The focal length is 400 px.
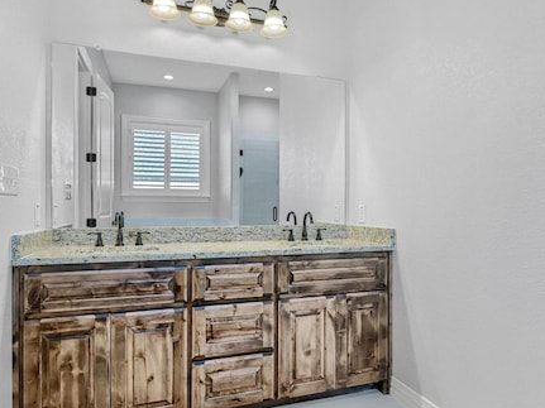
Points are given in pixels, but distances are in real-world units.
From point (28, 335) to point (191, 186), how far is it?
46.5 inches

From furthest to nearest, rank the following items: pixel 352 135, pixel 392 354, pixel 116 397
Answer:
pixel 352 135 > pixel 392 354 > pixel 116 397

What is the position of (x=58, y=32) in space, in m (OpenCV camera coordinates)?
(-1.17, -0.94, 2.25)

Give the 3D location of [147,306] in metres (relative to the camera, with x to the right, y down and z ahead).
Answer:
(-0.58, 0.48, 1.87)

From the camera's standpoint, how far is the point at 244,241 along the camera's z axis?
2.58m

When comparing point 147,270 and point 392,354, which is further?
point 392,354

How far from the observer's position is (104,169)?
2.36 metres

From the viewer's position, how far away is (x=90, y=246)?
2.23 metres

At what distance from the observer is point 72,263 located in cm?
177

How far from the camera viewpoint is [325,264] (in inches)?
86.2

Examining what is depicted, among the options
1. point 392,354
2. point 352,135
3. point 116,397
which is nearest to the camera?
point 116,397

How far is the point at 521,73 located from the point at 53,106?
7.38 ft

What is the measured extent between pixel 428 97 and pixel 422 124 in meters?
0.13

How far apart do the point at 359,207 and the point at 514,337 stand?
126 centimetres

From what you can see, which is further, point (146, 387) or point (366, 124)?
point (366, 124)

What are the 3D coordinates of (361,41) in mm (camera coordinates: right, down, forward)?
(590, -1081, 2670)

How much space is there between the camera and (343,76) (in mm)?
2806

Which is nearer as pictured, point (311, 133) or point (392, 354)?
point (392, 354)

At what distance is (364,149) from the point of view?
261 centimetres

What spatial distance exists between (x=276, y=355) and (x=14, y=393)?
1.16 meters

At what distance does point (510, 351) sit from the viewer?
158 centimetres

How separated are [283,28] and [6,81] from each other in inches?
61.9

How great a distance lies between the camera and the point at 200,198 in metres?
2.53
